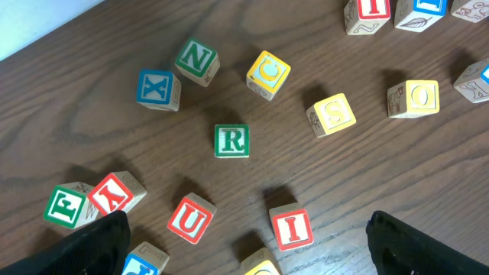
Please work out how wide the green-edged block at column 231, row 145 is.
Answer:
That'd be about 3.0 centimeters.
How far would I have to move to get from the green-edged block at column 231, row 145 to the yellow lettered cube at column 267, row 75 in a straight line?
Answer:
7.0 centimeters or so.
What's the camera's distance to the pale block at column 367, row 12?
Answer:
It's roughly 22.5 centimeters from the lens.
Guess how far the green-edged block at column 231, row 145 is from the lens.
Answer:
I'd say 21.4 centimeters.
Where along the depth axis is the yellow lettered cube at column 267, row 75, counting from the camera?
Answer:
The yellow lettered cube at column 267, row 75 sits about 21.9 centimeters away.
